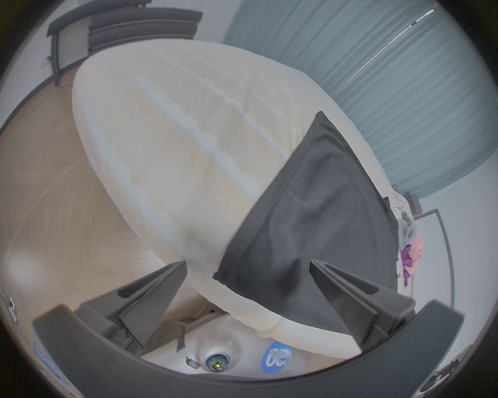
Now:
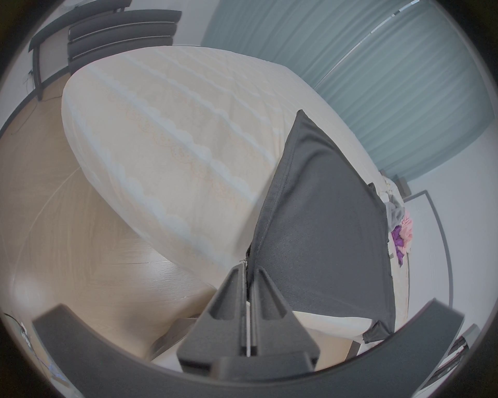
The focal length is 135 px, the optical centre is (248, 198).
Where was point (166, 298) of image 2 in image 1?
hidden
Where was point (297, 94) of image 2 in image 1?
[315, 99]
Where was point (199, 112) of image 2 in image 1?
[209, 100]
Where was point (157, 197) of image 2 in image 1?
[145, 187]
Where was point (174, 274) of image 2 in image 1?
hidden
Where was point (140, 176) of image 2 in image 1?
[130, 161]
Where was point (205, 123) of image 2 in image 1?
[214, 111]
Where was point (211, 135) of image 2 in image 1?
[220, 123]
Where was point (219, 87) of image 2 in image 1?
[235, 79]
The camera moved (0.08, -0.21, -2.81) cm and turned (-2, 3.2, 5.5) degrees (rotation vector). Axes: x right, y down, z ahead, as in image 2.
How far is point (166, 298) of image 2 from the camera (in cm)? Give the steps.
Match in image 1: hidden, so can't triangulate
Depth by eye: about 35.3 cm
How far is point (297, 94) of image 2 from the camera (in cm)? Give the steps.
Match in image 1: (315, 99)
Lens distortion: too large to triangulate
Depth by eye: about 46.4 cm
